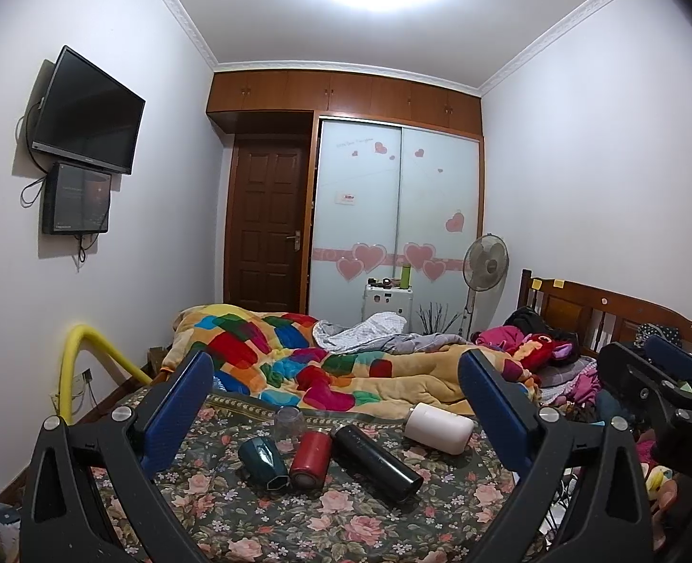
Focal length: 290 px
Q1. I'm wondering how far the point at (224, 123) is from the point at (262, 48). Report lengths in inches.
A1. Straight line: 35.3 in.

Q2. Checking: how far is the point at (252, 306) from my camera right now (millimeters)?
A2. I'd say 3060 mm.

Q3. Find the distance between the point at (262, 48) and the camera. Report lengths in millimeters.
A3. Somewhere near 1812 mm.

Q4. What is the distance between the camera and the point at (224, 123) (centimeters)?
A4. Its depth is about 244.1 cm.

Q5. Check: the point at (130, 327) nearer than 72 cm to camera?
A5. nope

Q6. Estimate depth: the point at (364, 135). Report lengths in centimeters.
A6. Roughly 229.8 cm.

